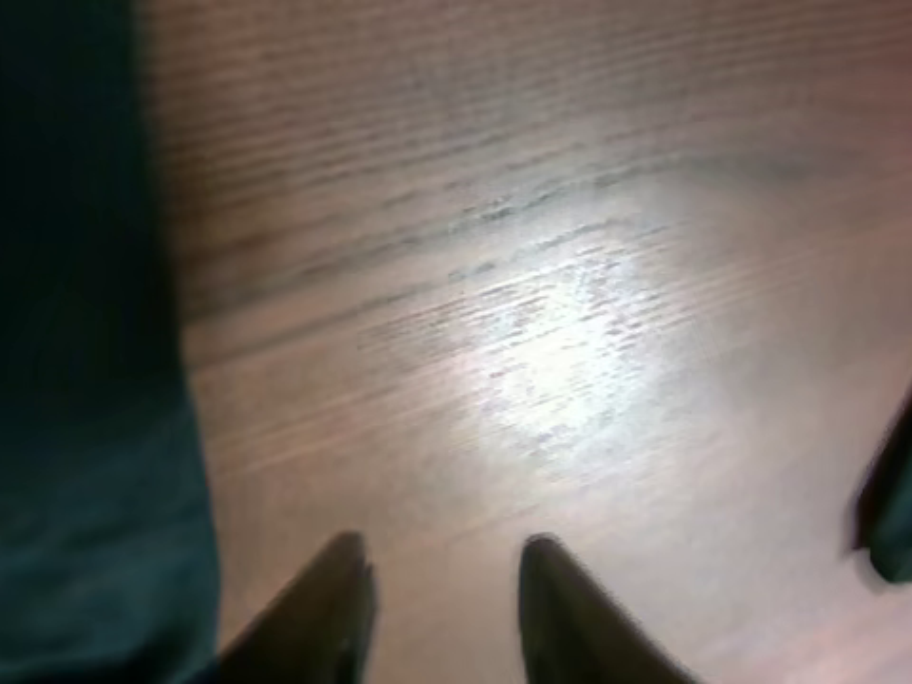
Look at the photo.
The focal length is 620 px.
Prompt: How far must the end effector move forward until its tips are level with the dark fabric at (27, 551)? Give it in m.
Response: approx. 0.020 meters

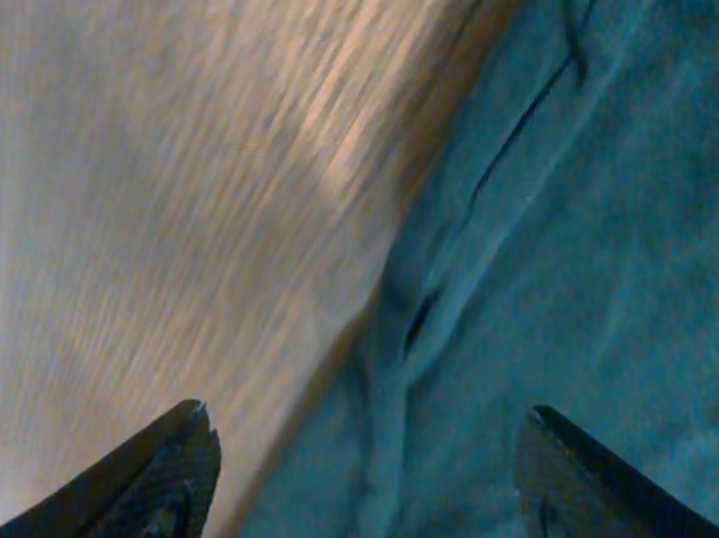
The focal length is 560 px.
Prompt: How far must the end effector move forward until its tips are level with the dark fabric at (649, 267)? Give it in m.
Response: approx. 0.036 meters

